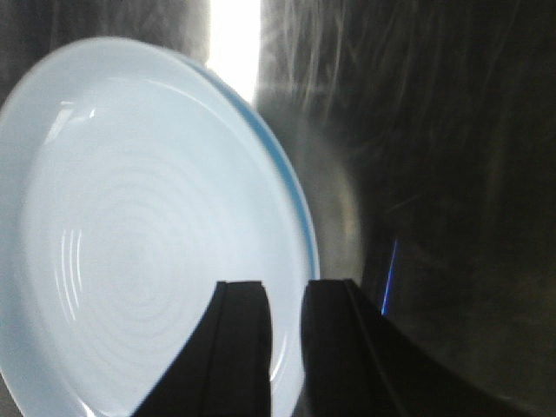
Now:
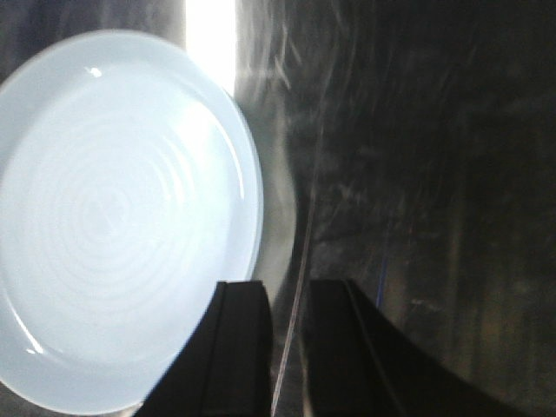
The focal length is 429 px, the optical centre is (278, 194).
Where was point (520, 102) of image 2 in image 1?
out of view
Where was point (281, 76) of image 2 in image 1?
[336, 92]
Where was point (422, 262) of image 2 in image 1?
[517, 354]
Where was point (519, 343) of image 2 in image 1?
out of view
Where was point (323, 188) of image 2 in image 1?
[390, 247]
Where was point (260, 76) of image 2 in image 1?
[307, 91]
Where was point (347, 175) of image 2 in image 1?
[423, 234]
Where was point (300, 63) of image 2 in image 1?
[361, 75]
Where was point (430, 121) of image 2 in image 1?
[543, 171]
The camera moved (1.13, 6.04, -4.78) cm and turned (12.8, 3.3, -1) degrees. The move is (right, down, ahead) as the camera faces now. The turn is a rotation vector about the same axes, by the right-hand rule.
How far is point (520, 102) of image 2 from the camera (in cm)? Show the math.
Match in image 1: out of view, so can't triangulate
Depth ≈ 18.9 cm
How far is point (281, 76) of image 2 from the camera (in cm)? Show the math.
Match in image 1: (336, 92)
Lens distortion: small
Without the rotation = (336, 92) rotated by (-12.8, -3.3, 1) degrees = (311, 191)
Disparity in y = 191 - 76 = 115 px
Pixels from centre = 191 - 194 = -3 px
Depth = (focal length × move down - pixels from centre × move ahead) / disparity = (429 × 6.04 - (-3) × (-4.78)) / 115 = (2591.16 - 14.34) / 115 = 2576.82 / 115 = 22.4 cm
